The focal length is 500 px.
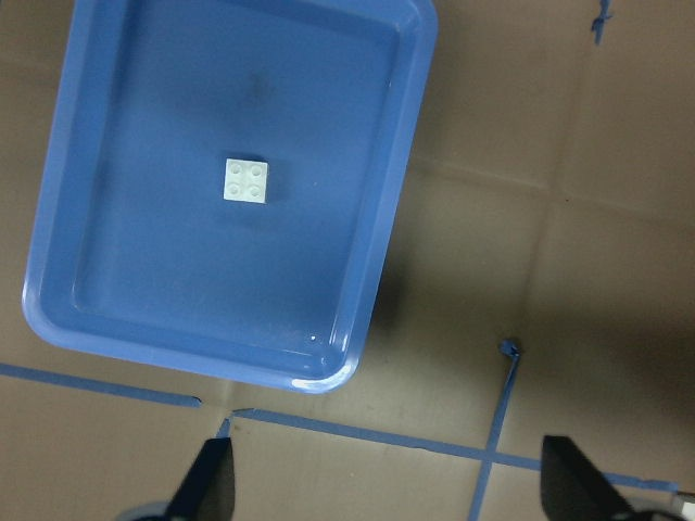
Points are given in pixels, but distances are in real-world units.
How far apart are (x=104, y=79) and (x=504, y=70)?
323mm

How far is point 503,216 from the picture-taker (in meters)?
0.436

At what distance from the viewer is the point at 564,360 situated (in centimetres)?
45.5

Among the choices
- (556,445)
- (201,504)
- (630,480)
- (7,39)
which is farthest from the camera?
(630,480)

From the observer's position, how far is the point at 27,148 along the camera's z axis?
0.399 m

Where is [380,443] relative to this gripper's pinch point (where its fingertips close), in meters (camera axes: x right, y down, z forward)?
(0.015, 0.104, 0.288)

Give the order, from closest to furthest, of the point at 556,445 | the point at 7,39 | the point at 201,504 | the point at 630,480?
1. the point at 201,504
2. the point at 556,445
3. the point at 7,39
4. the point at 630,480

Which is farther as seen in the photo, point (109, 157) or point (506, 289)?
point (506, 289)

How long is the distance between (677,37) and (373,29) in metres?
0.265

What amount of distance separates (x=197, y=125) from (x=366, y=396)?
0.270 metres

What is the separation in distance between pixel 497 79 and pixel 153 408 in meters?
0.403

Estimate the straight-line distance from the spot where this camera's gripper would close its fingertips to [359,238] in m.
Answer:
0.274

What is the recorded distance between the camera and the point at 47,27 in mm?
392

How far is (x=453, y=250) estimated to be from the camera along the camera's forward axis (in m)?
0.436

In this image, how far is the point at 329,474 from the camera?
447 millimetres

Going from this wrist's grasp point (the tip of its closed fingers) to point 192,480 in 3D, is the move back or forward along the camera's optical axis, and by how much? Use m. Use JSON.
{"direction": "back", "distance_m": 0.040}

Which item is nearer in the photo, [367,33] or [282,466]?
[367,33]

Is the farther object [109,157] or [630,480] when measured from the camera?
[630,480]

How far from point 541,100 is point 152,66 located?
321 mm

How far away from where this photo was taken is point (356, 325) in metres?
0.403

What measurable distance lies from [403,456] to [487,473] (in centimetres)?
8.0

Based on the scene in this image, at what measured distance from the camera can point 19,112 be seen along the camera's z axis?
1.298 feet

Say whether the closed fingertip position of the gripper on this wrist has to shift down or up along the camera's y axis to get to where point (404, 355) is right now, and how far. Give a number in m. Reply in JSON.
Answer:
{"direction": "down", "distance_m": 0.024}

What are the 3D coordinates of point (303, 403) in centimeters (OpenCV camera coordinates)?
(-4.1, 12.3, 43.9)

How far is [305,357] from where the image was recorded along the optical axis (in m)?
0.426

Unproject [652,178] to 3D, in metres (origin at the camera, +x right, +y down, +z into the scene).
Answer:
(0.267, -0.074, 0.444)

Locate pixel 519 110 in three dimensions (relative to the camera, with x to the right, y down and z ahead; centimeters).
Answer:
(14.4, -13.0, 42.8)
